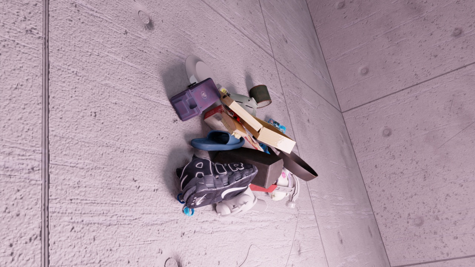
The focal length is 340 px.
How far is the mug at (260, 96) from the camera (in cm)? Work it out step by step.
Edges: (256, 85), (263, 107)
Actual size parallel to the image plane ≈ 10.3 cm
Size in pixels = √((263 − 256)² + (107 − 85)²) = 23 px
Distance from the camera = focal length × actual size ÷ size in pixels = 340 × 10.3 ÷ 23 = 152.3 cm
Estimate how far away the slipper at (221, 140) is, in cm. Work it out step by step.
Edges: (190, 141), (245, 141)
Actual size parallel to the image plane ≈ 17.4 cm
Size in pixels = 245 − 190 = 55 px
Distance from the camera = focal length × actual size ÷ size in pixels = 340 × 17.4 ÷ 55 = 107.6 cm
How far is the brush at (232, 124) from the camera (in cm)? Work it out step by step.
Edges: (222, 113), (245, 136)
Actual size parallel to the image plane ≈ 10.6 cm
Size in pixels = √((245 − 222)² + (136 − 113)²) = 33 px
Distance from the camera = focal length × actual size ÷ size in pixels = 340 × 10.6 ÷ 33 = 109.2 cm
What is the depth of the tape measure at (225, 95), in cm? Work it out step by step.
Edges: (219, 84), (222, 103)
Actual size parallel to the image plane ≈ 7.4 cm
Size in pixels = √((222 − 219)² + (103 − 84)²) = 19 px
Distance from the camera = focal length × actual size ÷ size in pixels = 340 × 7.4 ÷ 19 = 132.4 cm
